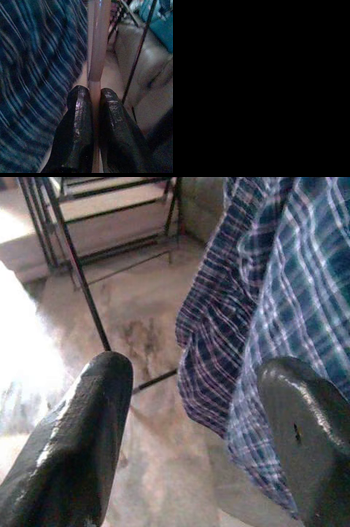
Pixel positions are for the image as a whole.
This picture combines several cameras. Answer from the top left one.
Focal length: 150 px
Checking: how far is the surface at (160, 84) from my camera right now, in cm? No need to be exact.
73 centimetres from the camera.

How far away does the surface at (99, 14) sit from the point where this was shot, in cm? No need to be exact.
Somewhere near 7 centimetres.

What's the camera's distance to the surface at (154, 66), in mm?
The depth is 723 millimetres.

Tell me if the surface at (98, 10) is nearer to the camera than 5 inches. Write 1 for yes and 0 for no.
1

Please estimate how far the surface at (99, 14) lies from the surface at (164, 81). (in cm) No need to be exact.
About 73 centimetres apart.

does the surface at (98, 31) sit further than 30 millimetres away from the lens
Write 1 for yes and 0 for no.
1

